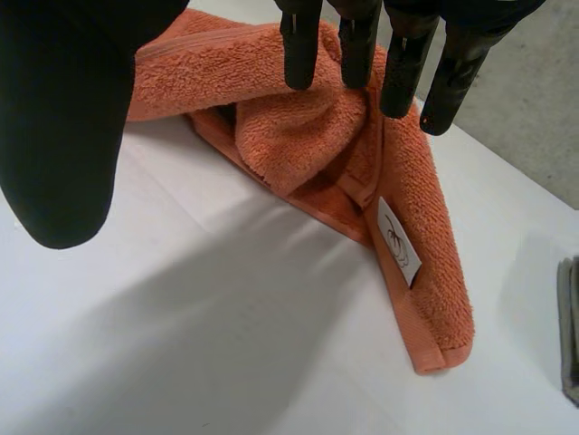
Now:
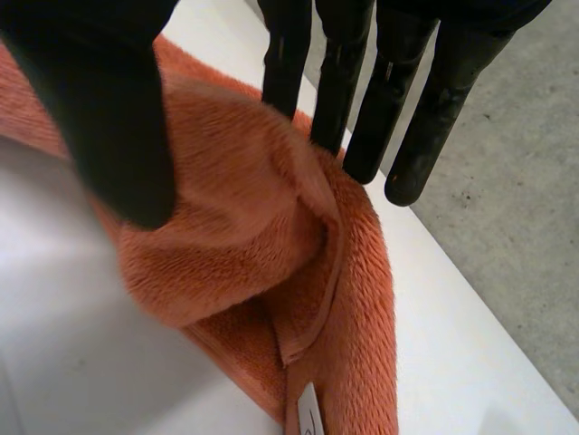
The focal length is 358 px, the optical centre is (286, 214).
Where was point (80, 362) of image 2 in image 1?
[240, 227]
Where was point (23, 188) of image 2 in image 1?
[157, 142]
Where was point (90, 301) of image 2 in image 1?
[228, 196]
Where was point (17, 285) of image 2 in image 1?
[187, 193]
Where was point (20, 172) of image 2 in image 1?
[150, 133]
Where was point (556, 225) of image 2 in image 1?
[564, 74]
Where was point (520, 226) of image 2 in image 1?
[530, 86]
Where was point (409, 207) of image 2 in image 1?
[424, 103]
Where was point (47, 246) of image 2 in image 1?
[189, 171]
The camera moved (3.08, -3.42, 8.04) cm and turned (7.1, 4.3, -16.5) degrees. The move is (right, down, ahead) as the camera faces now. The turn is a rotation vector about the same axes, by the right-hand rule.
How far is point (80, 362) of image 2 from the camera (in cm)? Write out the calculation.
In image 1: (240, 227)
Lens distortion: small
Corrected for the turn = (240, 227) rotated by (-7.1, -4.3, 16.5) degrees = (204, 254)
Disparity in x = 204 - 80 = 124 px
Pixels from centre = 204 - 286 = -82 px
Depth = (focal length × move right - pixels from centre × move ahead) / disparity = (358 × 3.08 - (-82) × 8.04) / 124 = (1102.64 - (-659.28)) / 124 = 1761.92 / 124 = 14.2 cm
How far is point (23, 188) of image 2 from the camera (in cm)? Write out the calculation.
In image 1: (157, 142)
Lens distortion: small
Corrected for the turn = (157, 142) rotated by (-7.1, -4.3, 16.5) degrees = (149, 148)
Disparity in x = 149 - 23 = 126 px
Pixels from centre = 149 - 286 = -137 px
Depth = (focal length × move right - pixels from centre × move ahead) / disparity = (358 × 3.08 - (-137) × 8.04) / 126 = (1102.64 - (-1101.48)) / 126 = 2204.12 / 126 = 17.5 cm
